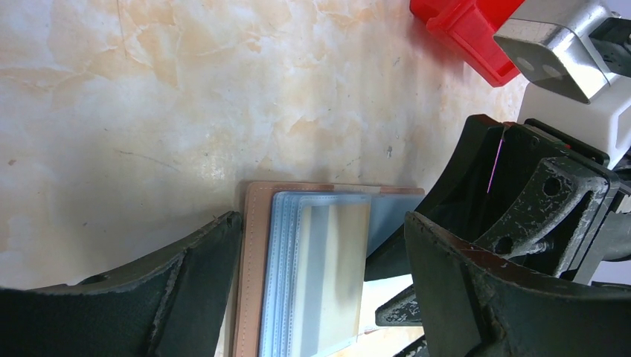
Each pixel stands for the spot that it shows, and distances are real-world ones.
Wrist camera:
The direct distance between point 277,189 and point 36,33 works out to 10.5 cm.
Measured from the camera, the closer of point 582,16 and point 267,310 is point 582,16.
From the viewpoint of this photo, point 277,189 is 16.1 cm away.
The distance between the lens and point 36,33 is 10.1 cm.
